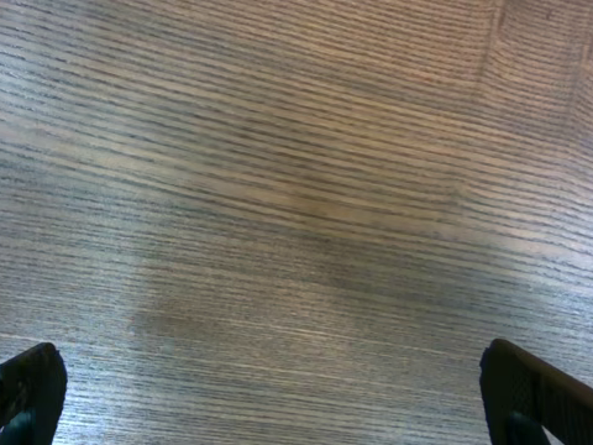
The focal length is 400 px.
From where this photo was taken, how far away is the point at (132,197)? 5.1 in from the camera.
From where this photo was taken, how far away is the point at (572,100)? 6.0 in from the camera.
From where this photo was taken, how far away is the point at (512,266)? 6.0 in from the camera.
From where this photo was taken, how far away is the point at (336,223)? 5.5 in from the camera.
From where this photo was taken, how far away is the point at (445,323)? 5.9 in from the camera.
From where this photo was taken, how far away is the point at (435,350)? 5.9 in from the camera.
What's the spatial distance between the point at (435,350) and the point at (336,223)? It's about 2.4 in.
